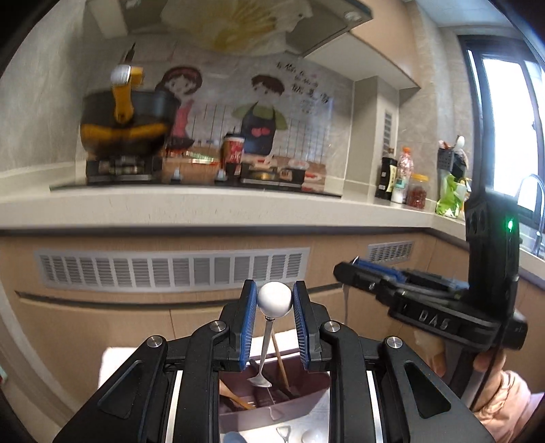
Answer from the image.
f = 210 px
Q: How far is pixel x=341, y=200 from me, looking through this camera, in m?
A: Approximately 0.41 metres.
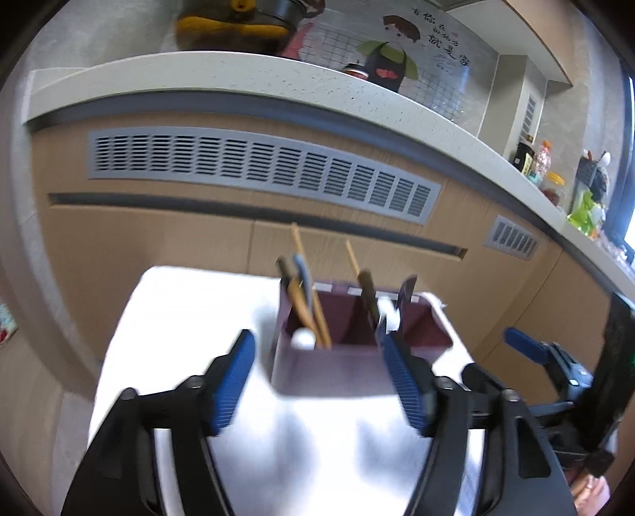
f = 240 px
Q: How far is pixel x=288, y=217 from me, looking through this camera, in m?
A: Approximately 0.37 metres.
